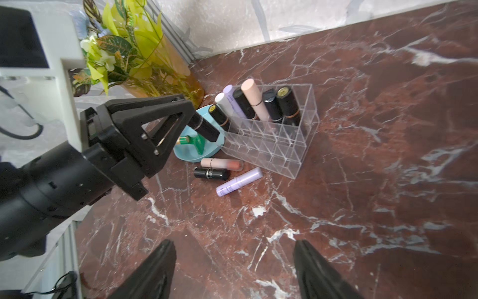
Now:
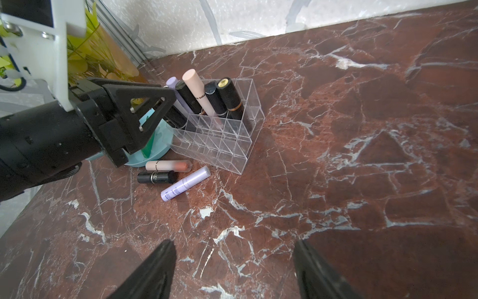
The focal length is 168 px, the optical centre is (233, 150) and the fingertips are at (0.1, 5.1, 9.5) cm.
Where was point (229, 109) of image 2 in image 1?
[286, 116]
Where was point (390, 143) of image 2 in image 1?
out of view
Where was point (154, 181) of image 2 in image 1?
[209, 177]
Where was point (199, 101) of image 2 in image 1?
[254, 108]
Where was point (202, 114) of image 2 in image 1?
[255, 119]
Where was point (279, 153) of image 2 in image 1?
[338, 160]
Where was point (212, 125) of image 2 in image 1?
[264, 129]
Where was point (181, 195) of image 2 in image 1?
[234, 192]
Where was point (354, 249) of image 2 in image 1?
[431, 274]
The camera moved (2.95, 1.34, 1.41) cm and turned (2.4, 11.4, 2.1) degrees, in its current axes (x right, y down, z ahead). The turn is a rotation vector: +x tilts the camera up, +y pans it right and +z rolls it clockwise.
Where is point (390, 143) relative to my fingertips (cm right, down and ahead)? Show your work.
Same point in image 1: out of view, so can't triangulate
Estimated depth ≈ 18.4 cm
Right of the camera = (x - centre x) × depth / focal length = (390 - 233) × 18.4 / 168 = 17.2 cm
Down from the camera = (y - centre y) × depth / focal length = (143 - 150) × 18.4 / 168 = -0.8 cm
From the fingertips = (right, down, depth) - fingertips = (17.2, -0.8, 18.4) - (0.1, 5.1, 9.5) = (17.1, -5.9, 8.9) cm
Is that point where the fingertips would close? no
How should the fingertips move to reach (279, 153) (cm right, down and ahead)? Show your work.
Same point in image 1: (338, 160)
Lens distortion: small
Corrected for the turn = (338, 160) rotated by (-2.4, -11.4, -2.1) degrees = (297, 163)
Parallax in x = 297 - 279 = 18 px
Pixels from centre = 297 - 233 = 64 px
Depth = (focal length × move right - pixels from centre × move ahead) / parallax = (168 × 2.95 - 64 × 1.41) / 18 = (495.6 - 90.24) / 18 = 405.36 / 18 = 22.5 cm
Right of the camera = (x - centre x) × depth / focal length = (279 - 233) × 22.5 / 168 = 6.2 cm
Down from the camera = (y - centre y) × depth / focal length = (153 - 150) × 22.5 / 168 = 0.4 cm
From the fingertips = (right, down, depth) - fingertips = (6.2, 0.4, 22.5) - (0.1, 5.1, 9.5) = (6.1, -4.7, 13.0) cm
Is that point where the fingertips would close? no
